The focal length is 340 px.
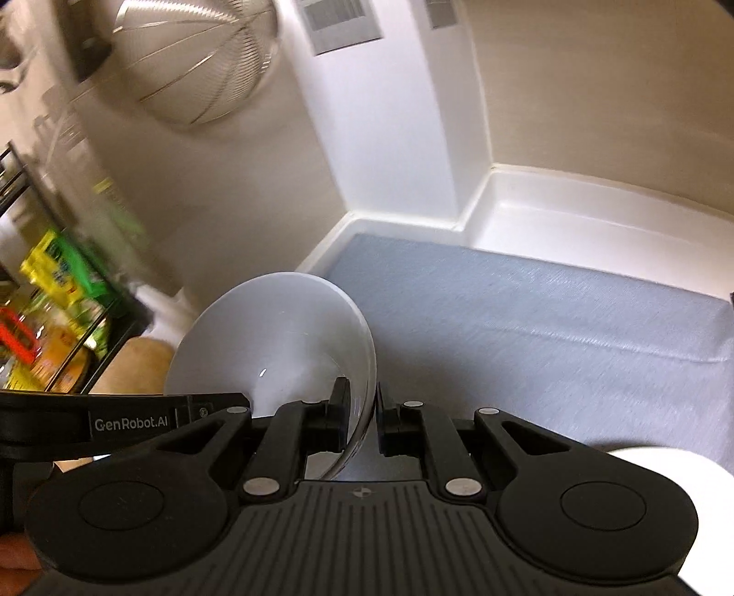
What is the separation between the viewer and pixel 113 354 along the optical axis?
455 mm

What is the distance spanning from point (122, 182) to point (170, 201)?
0.048m

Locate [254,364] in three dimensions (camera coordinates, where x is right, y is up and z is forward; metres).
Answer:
(-0.060, -0.029, 0.174)

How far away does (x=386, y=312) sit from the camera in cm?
36.1

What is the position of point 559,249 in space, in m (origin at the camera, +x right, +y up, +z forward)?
(0.224, 0.071, 0.351)

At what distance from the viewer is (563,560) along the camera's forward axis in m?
0.036

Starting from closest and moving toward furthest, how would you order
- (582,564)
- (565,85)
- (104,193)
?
(582,564) < (104,193) < (565,85)

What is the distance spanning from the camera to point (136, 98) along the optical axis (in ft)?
0.598

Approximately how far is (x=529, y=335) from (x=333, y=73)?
0.313 metres

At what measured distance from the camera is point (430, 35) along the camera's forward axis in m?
0.226

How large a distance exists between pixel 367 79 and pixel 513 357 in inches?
11.35

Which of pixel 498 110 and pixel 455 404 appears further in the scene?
pixel 498 110

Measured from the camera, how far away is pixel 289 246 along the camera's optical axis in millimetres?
363

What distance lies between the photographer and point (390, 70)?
0.824 feet

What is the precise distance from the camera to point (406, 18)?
0.204m

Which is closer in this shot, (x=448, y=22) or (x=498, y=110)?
(x=448, y=22)

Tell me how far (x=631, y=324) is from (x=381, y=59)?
335 millimetres
